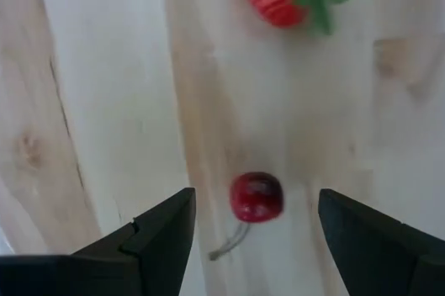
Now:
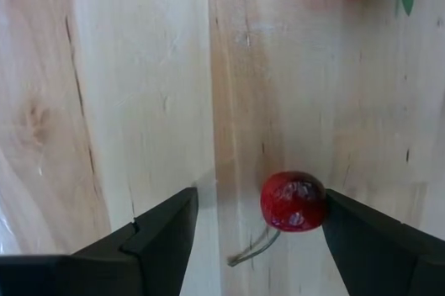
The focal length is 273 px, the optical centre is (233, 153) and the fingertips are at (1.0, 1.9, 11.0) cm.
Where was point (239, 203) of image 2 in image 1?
[212, 204]
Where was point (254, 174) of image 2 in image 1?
[222, 177]
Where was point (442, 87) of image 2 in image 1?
[369, 91]
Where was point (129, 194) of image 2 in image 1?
[116, 207]
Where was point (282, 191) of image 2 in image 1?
[246, 189]
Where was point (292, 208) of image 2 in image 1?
[256, 203]
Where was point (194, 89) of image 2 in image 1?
[164, 111]
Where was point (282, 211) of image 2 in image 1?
[248, 206]
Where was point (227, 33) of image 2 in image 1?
[186, 63]
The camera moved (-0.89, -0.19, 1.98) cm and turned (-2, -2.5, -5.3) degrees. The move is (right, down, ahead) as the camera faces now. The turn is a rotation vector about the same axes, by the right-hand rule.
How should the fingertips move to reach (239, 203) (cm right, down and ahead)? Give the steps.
In image 1: (212, 204)
Lens distortion: small
With the camera's turn undone = (212, 204) rotated by (2, 2.5, 5.3) degrees = (220, 192)
Disparity in x = 220 − 239 = -19 px
Pixels from centre = 220 − 233 = -13 px
Depth = (focal length × move right − pixels from centre × move ahead) ÷ disparity = (273 × (-0.89) − (-13) × 1.98) ÷ (-19) = (-242.97 − (-25.74)) ÷ (-19) = -217.23 ÷ (-19) = 11.4 cm
Right of the camera = (x − centre x) × depth ÷ focal length = (239 − 233) × 11.4 ÷ 273 = 0.3 cm
Down from the camera = (y − centre y) × depth ÷ focal length = (203 − 153) × 11.4 ÷ 273 = 2.1 cm
Offset = (right, down, depth) − fingertips = (0.3, 2.1, 11.4) − (1.0, 1.9, 11.0) = (-0.7, 0.2, 0.4) cm
Is that point where the fingertips would close? yes
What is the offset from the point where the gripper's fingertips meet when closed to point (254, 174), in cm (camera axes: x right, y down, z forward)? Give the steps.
In image 1: (222, 177)
Lens distortion: small
With the camera's turn undone = (222, 177) rotated by (2, 2.5, 5.3) degrees = (232, 167)
Disparity in x = 232 − 254 = -22 px
Pixels from centre = 232 − 233 = -1 px
Depth = (focal length × move right − pixels from centre × move ahead) ÷ disparity = (273 × (-0.89) − (-1) × 1.98) ÷ (-22) = (-242.97 − (-1.98)) ÷ (-22) = -240.99 ÷ (-22) = 11.0 cm
Right of the camera = (x − centre x) × depth ÷ focal length = (254 − 233) × 11.0 ÷ 273 = 0.8 cm
Down from the camera = (y − centre y) × depth ÷ focal length = (174 − 153) × 11.0 ÷ 273 = 0.8 cm
Offset = (right, down, depth) − fingertips = (0.8, 0.8, 11.0) − (1.0, 1.9, 11.0) = (-0.2, -1.1, 0.0) cm
Is that point where the fingertips would close? yes
